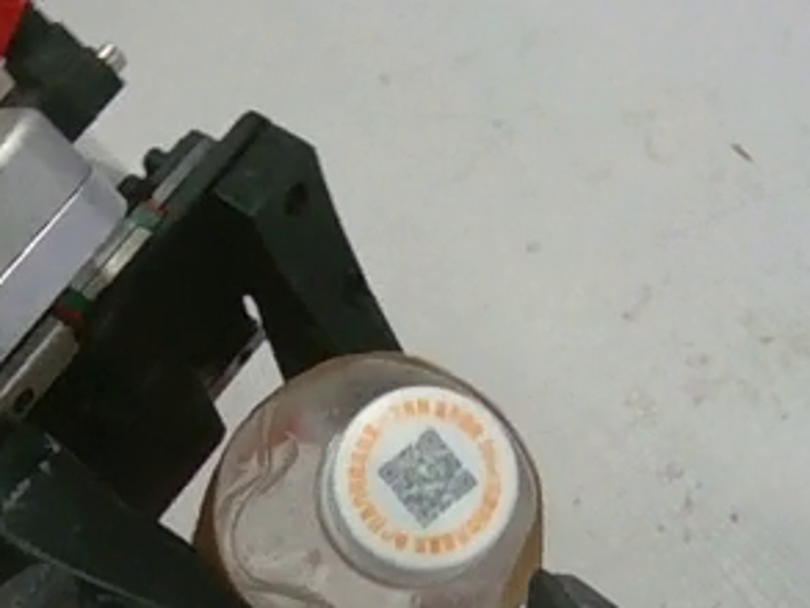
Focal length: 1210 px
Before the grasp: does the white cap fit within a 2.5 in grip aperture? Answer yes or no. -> Yes
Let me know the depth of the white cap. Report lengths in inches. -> 7.2 in
